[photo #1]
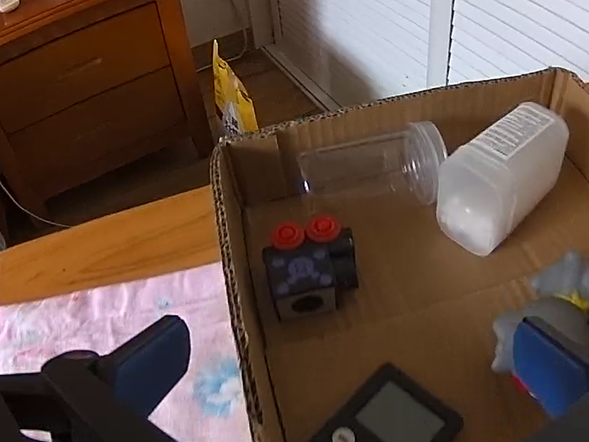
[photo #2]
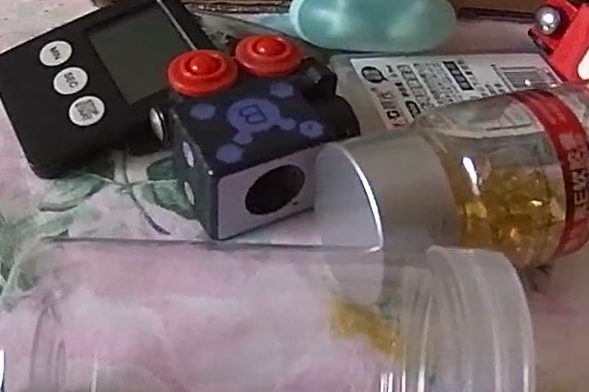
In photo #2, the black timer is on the left.
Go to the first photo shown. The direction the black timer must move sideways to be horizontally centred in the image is left.
